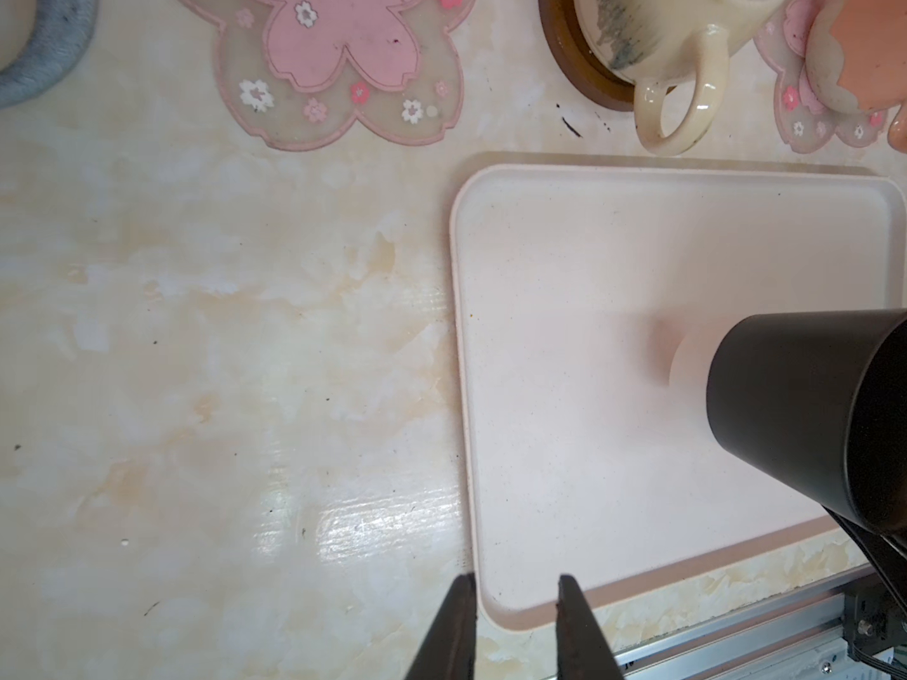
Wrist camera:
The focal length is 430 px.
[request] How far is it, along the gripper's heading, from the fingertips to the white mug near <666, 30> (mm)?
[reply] About 172 millimeters.
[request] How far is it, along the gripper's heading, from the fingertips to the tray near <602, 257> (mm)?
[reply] About 209 millimeters.
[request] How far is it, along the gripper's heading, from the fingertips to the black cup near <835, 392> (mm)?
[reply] About 76 millimeters.
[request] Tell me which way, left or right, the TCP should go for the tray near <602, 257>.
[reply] Right.
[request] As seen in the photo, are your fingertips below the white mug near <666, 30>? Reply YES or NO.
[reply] YES.
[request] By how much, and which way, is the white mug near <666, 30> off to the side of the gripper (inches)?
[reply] Right by 2.8 inches.
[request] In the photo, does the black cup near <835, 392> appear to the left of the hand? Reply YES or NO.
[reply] NO.
